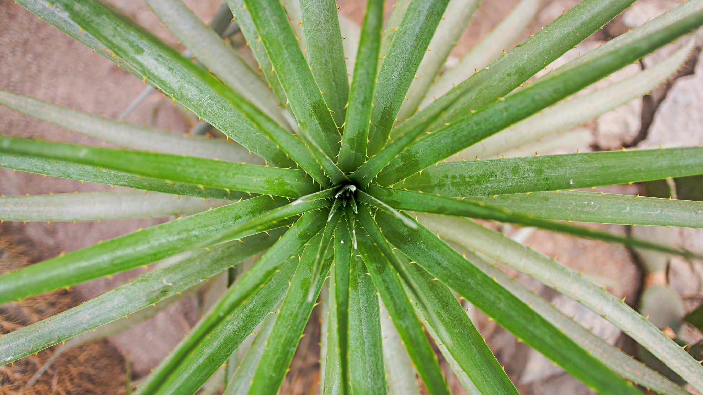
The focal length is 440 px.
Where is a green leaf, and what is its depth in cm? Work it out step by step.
Location: (509, 217)
Edge pixels: (368, 189), (697, 256)
Span in pixels = √((697 − 368)² + (256 − 189)²) = 336 px
Actual span ≈ 34.2 cm
Depth = focal length × actual span ÷ span in pixels = 440 × 34.2 ÷ 336 = 44.8 cm
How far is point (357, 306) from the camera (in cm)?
58.8
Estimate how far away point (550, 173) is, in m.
0.571
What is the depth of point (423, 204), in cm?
50.0
